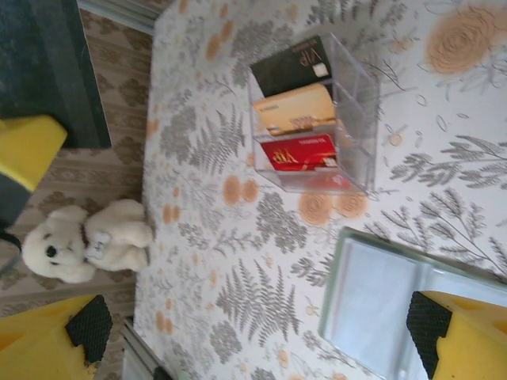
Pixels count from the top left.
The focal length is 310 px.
The distance from the fingertips to the thin dark credit card at pixel 299,66 is 21.5 centimetres.
